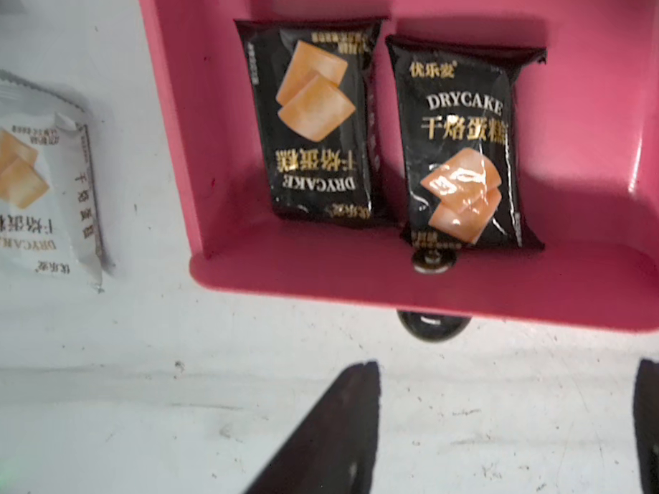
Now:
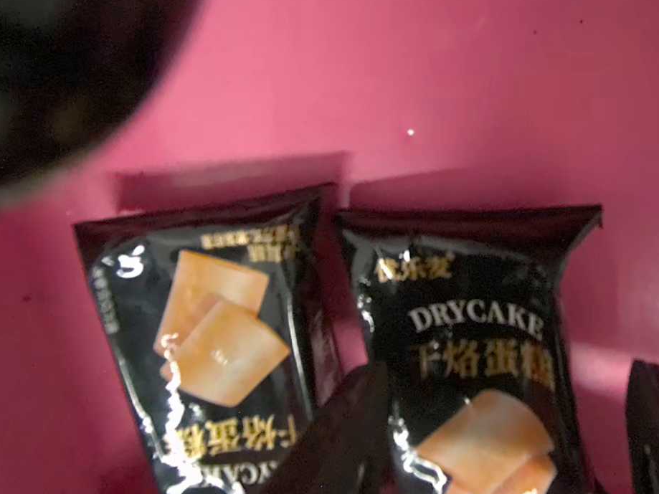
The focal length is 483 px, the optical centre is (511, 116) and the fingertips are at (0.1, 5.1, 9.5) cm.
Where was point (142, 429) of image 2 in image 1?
[263, 147]
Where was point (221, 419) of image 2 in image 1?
[309, 148]
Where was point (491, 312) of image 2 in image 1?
[474, 100]
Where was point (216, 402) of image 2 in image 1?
[308, 138]
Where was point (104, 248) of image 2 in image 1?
[253, 34]
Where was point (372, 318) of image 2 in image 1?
[404, 98]
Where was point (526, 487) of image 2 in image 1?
[483, 206]
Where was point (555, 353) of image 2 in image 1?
[509, 127]
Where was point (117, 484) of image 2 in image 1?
[245, 174]
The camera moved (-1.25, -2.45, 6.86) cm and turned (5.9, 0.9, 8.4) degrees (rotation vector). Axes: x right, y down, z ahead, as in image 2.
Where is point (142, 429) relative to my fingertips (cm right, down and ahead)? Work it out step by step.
Match in image 1: (263, 147)
Lens distortion: small, but non-square pixels can throw off triangulation
Estimated depth: about 10.5 cm
Right of the camera: about -8.1 cm
Down from the camera: about 6.4 cm
Offset = (right, down, depth) - fingertips = (-8.1, 6.4, 10.5) - (0.1, 5.1, 9.5) = (-8.2, 1.3, 1.0) cm
Between the fingers? no
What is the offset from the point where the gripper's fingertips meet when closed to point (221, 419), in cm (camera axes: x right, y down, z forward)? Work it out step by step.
Match in image 1: (309, 148)
Lens distortion: small, but non-square pixels can throw off triangulation
Estimated depth: about 10.4 cm
Right of the camera: about -6.3 cm
Down from the camera: about 6.1 cm
Offset = (right, down, depth) - fingertips = (-6.3, 6.1, 10.4) - (0.1, 5.1, 9.5) = (-6.4, 1.0, 0.9) cm
Between the fingers? no
